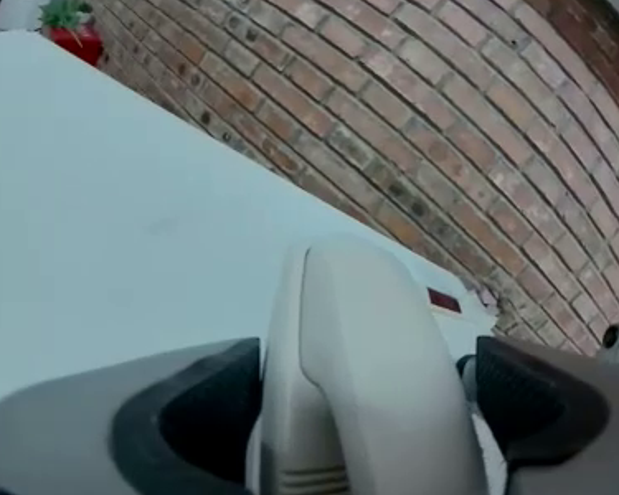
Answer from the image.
Camera distance of the spot at (362, 127)? (Unit: centimeters) Approx. 46.7 centimetres
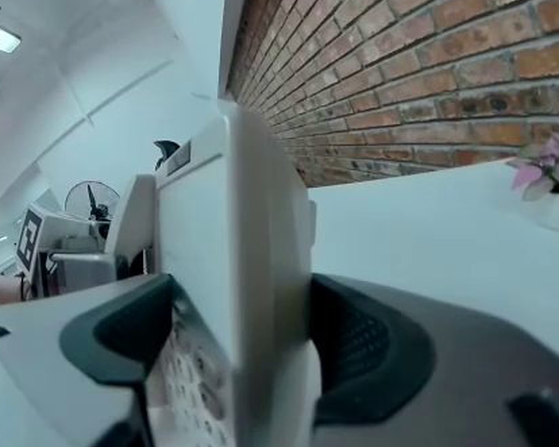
Camera distance of the spot at (398, 38)? (Unit: centimeters) Approx. 30.6 centimetres
